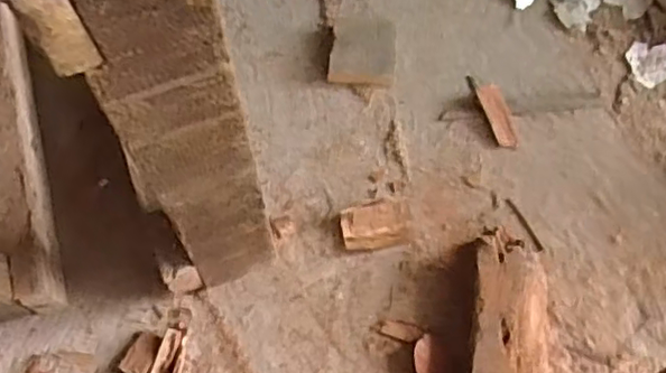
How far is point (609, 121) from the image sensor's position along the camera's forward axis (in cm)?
59.3

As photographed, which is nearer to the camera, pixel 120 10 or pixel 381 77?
pixel 120 10

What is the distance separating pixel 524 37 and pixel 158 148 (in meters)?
0.402

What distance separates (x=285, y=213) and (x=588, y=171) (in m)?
0.249

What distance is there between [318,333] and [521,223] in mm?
183

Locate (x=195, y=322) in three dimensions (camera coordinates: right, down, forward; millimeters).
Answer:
(-105, 103, 526)

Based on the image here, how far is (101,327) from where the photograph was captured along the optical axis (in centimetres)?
52.2

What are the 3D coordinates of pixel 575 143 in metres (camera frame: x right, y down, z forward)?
(0.201, -0.035, 0.580)

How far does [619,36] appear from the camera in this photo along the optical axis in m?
0.620

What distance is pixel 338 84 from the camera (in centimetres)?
60.0

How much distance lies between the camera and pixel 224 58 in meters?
0.293

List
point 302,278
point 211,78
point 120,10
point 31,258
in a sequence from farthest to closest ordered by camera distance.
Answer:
1. point 302,278
2. point 31,258
3. point 211,78
4. point 120,10

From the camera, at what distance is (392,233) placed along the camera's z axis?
0.546 metres

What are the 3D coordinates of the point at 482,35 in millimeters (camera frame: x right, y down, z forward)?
(134, -135, 624)

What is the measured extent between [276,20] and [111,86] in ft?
1.198

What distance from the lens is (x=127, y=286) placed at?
0.537 m

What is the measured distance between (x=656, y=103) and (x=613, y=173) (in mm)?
79

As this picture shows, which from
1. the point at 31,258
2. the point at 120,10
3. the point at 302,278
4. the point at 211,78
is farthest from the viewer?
the point at 302,278

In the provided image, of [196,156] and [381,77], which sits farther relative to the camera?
[381,77]

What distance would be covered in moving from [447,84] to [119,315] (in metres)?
0.331

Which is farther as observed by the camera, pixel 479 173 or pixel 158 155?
pixel 479 173

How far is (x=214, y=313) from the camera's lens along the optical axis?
52.8 centimetres

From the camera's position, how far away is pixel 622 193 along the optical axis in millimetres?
570
